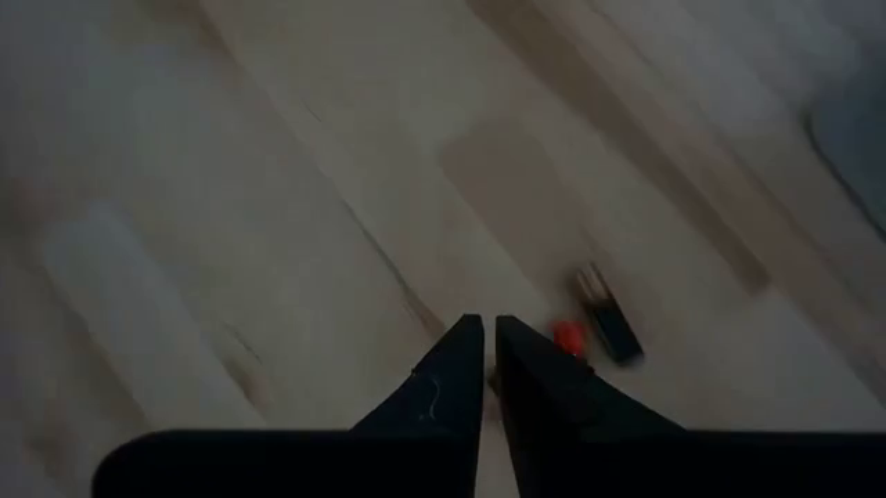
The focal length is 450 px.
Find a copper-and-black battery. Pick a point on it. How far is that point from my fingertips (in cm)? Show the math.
Where the fingertips would meet: pixel (490, 328), depth ≈ 10.9 cm
Copper-and-black battery: pixel (601, 306), depth ≈ 20.3 cm
Ahead = object depth − fingertip depth = 20.3 − 10.9 = 9.4 cm
Right of the fingertips ≈ 6.0 cm
Down from the fingertips ≈ 0.6 cm
Distance = √(ahead² + right² + down²) = √(9.4² + 6.0² + 0.6²) = 11.2 cm
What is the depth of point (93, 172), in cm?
22.3
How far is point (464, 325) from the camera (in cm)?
9.1
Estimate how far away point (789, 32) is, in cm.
22.4
